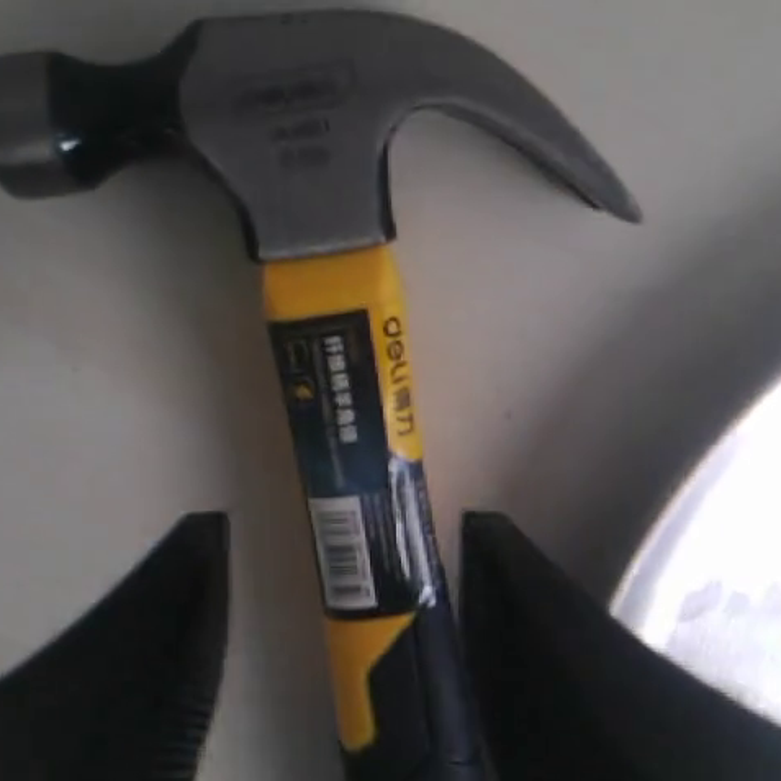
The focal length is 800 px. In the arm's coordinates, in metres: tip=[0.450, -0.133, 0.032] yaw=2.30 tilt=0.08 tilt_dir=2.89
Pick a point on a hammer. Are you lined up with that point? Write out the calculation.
Hammer: pixel (287, 102)
Going straight down, the gripper lands at: (341, 491)
Gap right in the image ≈ -0.008 m
Gap up in the image ≈ 0.066 m
Image right, in the arm's axes = (cos(yaw), sin(yaw)) = (cos(2.30), sin(2.30)) = (-0.666, 0.746)
Image up, in the arm's axes = (-sin(yaw), cos(yaw)) = (-0.746, -0.666)
Move = gap right × image right + gap up × image up = -0.008 × (-0.666, 0.746) + 0.066 × (-0.746, -0.666) = (-0.044, -0.050) m
New position = tip + move = (0.450, -0.133) + (-0.044, -0.050) = (0.406, -0.183) m
Distance to move = √((-0.044)² + (-0.050)²) = 0.067 m
Lined up (within 0.02 m)? 0.067 ≥ 0.02, so no
